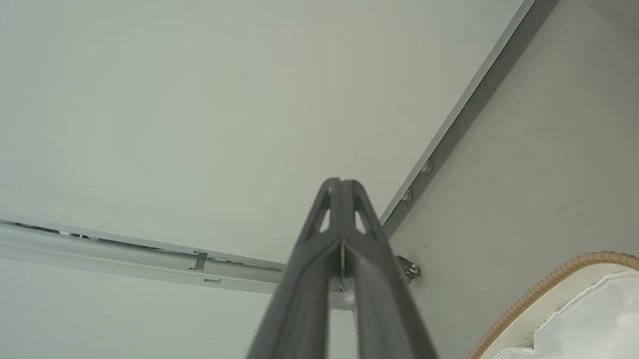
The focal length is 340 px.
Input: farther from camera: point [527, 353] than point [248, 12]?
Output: no
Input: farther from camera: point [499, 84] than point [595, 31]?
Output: yes
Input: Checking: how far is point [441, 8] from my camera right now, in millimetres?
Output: 546
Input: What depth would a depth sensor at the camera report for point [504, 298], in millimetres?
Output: 549
